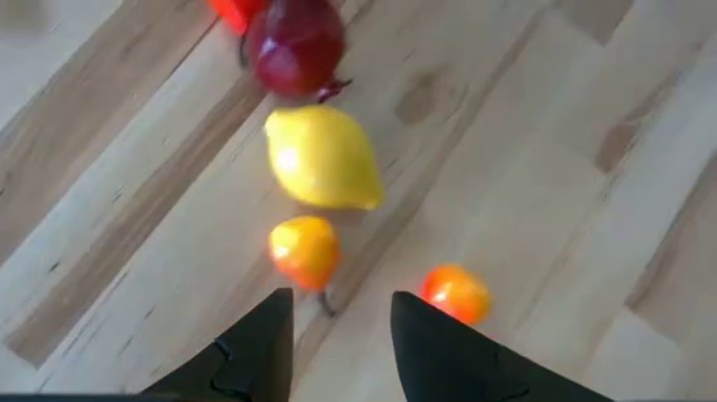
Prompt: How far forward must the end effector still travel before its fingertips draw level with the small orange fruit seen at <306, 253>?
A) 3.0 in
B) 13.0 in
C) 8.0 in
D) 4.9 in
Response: A

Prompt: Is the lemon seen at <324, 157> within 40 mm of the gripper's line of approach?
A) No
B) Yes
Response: B

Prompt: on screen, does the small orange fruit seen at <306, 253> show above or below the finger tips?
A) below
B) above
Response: B

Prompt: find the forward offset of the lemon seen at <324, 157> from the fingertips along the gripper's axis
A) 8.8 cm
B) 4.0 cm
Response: A

